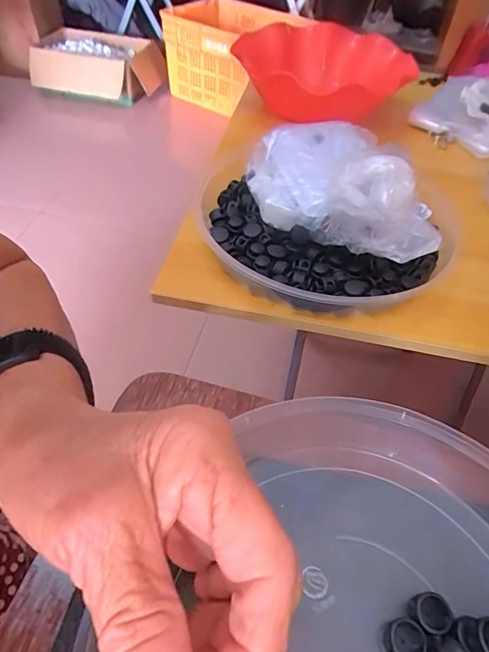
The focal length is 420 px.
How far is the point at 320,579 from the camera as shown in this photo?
21.6cm

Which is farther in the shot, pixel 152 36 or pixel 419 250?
pixel 152 36

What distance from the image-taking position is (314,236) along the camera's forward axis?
14.04 inches

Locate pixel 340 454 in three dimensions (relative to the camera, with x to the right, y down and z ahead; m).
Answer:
(0.059, 0.079, 0.261)

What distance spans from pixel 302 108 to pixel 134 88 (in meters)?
1.39

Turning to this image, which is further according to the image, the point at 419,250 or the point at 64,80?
the point at 64,80

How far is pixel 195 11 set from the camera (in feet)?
5.29

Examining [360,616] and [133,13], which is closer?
[360,616]

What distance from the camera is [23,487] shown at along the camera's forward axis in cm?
12.9

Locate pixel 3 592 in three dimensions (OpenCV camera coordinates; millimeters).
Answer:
(-153, 169, 268)

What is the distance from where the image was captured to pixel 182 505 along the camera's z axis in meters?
0.12

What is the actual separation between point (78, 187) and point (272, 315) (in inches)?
72.71

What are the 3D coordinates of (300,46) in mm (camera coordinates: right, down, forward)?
(81, -400, 607)

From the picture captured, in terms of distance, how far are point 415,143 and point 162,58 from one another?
4.729ft

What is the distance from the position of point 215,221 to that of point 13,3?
178.1cm

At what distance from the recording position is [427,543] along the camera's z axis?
0.812 feet

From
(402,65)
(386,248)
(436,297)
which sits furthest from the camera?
(402,65)

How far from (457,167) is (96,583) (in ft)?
1.88

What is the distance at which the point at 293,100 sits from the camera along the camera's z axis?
1.647ft

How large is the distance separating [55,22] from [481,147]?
70.42 inches

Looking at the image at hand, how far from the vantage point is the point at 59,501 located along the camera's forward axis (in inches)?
4.74

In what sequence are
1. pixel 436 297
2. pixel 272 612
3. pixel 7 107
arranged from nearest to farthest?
1. pixel 272 612
2. pixel 436 297
3. pixel 7 107

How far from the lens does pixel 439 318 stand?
0.36 m
